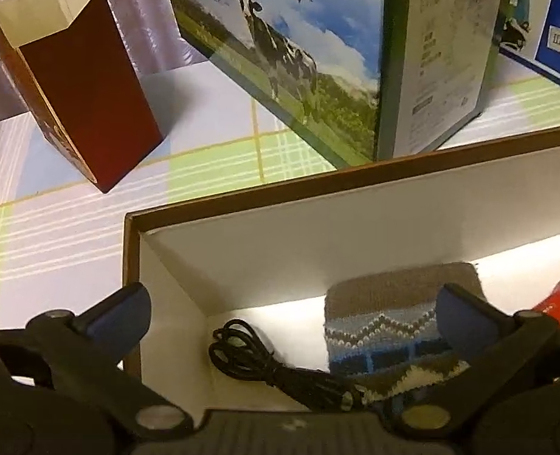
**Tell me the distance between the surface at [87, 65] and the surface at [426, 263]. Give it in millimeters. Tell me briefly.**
About 239 mm.

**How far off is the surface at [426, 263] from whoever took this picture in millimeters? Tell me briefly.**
252 mm or so.

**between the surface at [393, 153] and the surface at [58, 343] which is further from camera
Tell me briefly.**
The surface at [393, 153].

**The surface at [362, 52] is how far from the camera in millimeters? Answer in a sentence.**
The camera is 207 mm from the surface at [362, 52].

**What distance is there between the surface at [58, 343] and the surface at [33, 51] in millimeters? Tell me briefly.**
Approximately 205 mm.

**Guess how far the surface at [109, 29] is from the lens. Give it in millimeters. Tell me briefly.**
Somewhere near 254 mm.

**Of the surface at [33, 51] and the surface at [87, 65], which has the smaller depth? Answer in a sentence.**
It looks like the surface at [33, 51] is nearer.

